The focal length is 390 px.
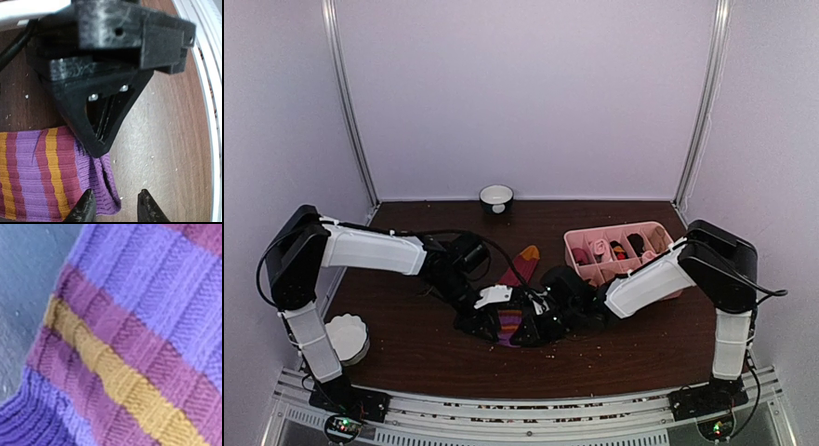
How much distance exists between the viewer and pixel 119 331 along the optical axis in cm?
9.2

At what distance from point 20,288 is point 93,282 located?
47 millimetres

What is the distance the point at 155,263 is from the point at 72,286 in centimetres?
2.9

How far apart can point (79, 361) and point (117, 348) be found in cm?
1.6

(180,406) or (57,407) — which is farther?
(57,407)

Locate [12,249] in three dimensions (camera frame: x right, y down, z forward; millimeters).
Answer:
(-38, -33, 144)

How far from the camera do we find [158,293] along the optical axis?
0.279ft

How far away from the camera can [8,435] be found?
0.344 ft

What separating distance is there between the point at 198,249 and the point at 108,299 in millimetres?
28

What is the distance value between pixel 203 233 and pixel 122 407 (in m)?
0.043

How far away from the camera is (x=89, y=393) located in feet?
0.325

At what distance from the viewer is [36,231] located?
132 millimetres

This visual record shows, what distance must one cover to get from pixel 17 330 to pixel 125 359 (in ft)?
0.203

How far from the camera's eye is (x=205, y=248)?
0.076 m

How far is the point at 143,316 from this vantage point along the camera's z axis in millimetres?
87

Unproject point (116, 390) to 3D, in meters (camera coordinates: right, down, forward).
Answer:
(0.001, 0.013, 0.091)

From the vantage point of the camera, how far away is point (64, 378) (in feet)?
0.357

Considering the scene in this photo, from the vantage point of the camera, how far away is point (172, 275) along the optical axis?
8.2 centimetres

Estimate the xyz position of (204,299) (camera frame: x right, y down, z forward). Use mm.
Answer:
(19, -7, 76)

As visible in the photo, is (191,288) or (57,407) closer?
(191,288)
